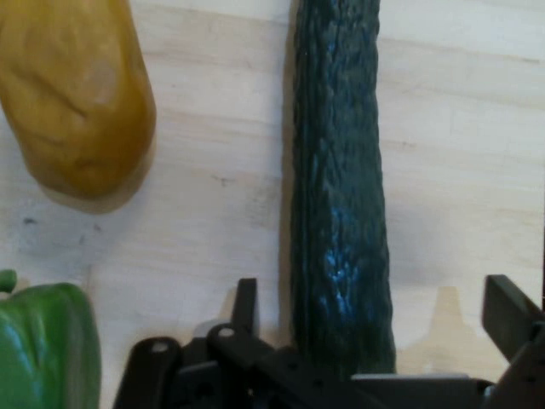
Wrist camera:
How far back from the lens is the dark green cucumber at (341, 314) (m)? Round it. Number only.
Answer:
0.18
